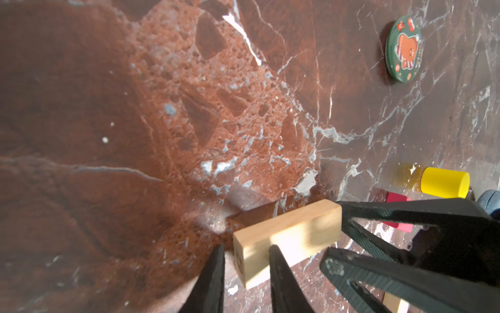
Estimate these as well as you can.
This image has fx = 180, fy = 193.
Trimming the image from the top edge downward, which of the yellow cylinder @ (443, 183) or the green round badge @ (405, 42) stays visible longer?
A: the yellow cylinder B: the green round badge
A
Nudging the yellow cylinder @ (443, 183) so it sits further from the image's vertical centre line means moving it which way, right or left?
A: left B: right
B
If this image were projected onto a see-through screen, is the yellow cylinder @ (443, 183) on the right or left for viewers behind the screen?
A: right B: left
B
